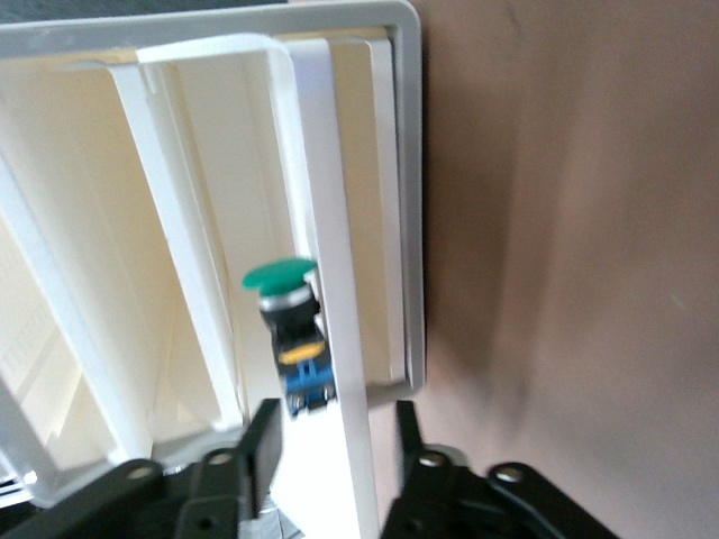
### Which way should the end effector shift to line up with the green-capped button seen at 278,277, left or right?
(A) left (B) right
A

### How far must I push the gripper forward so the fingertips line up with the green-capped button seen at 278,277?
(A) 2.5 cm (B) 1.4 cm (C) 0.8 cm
A

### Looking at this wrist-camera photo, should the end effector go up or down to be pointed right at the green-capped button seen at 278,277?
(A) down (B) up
B

